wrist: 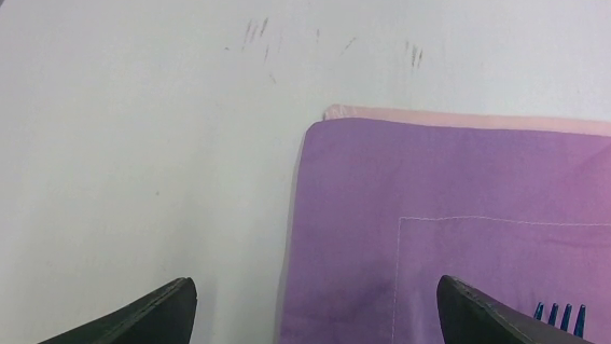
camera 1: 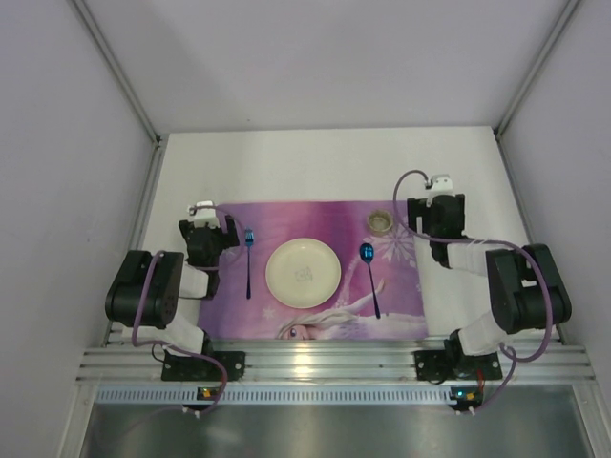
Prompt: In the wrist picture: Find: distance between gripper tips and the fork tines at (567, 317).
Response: 0.105 metres

